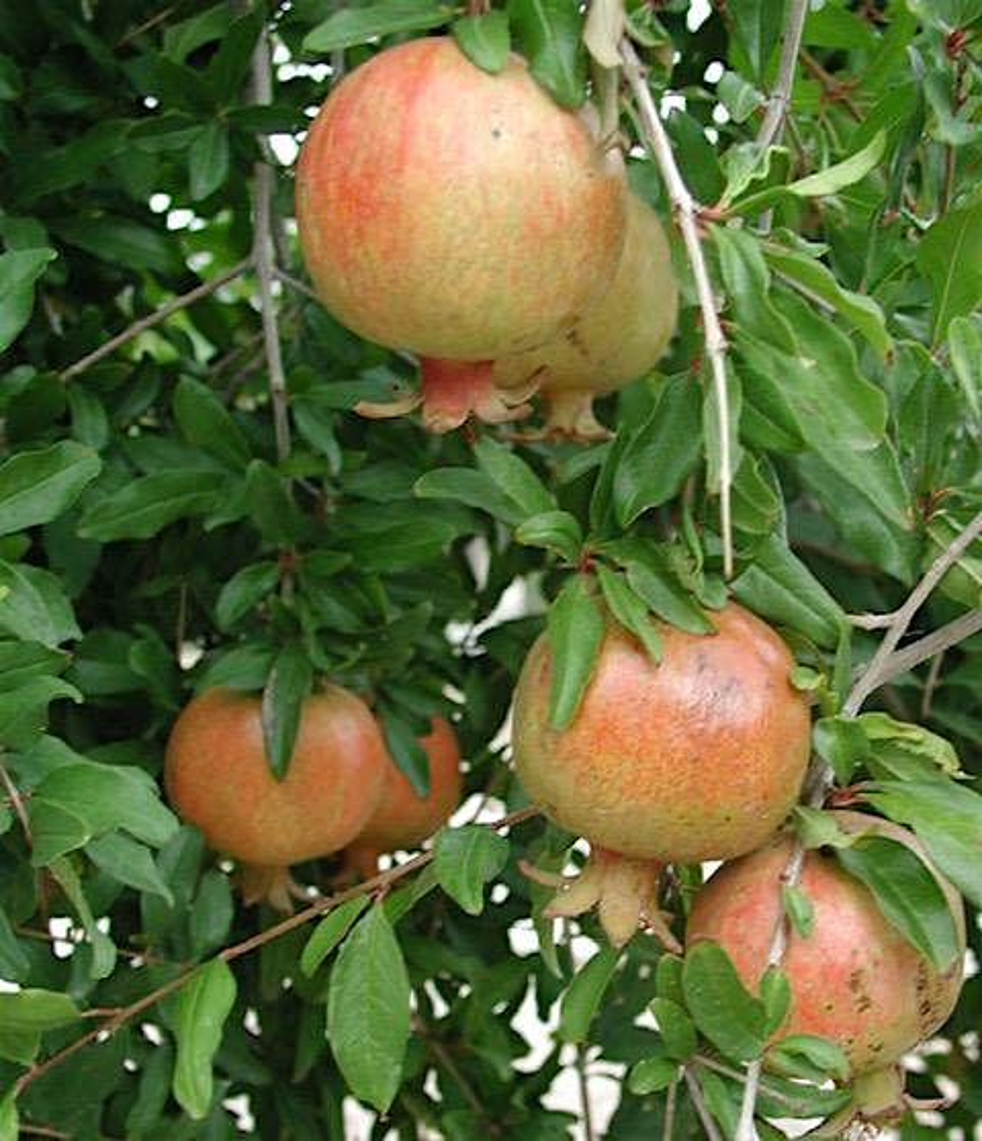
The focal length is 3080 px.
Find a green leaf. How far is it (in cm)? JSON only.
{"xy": [369, 1011], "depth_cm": 93.5}
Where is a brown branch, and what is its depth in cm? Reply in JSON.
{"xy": [698, 272], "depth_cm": 79.7}
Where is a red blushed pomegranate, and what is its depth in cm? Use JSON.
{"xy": [457, 217], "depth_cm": 84.1}
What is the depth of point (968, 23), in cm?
100.3
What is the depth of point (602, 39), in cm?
85.6
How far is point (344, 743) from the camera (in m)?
1.141
